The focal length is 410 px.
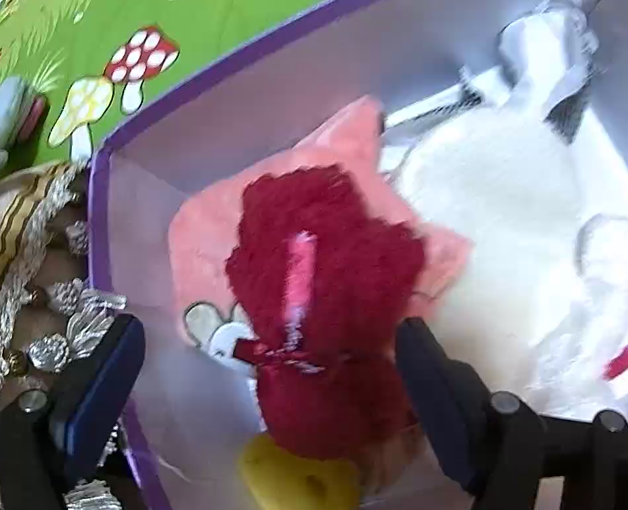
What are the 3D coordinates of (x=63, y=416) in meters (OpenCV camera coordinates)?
(-0.048, 0.034, 0.065)

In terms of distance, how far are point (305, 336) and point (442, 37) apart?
0.593ft

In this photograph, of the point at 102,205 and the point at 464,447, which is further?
the point at 102,205

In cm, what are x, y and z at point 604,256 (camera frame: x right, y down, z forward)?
(17.2, 0.6, 19.6)

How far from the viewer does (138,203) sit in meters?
0.215

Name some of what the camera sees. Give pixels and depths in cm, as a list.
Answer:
- pink plush (199, 222): 23.2 cm

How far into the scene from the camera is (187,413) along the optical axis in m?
0.194

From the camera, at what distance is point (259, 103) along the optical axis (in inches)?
8.38

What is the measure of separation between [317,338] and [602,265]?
17.2 cm

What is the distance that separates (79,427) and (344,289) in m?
0.113

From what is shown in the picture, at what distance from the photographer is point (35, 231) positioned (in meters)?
0.165

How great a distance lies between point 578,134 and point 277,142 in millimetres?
198

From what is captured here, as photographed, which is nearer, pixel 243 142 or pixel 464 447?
pixel 464 447

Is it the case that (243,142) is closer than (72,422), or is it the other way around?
(72,422)

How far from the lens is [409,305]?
16.8 cm

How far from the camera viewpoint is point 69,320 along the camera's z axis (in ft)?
0.507

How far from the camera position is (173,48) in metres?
0.208

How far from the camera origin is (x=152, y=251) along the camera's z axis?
216 mm
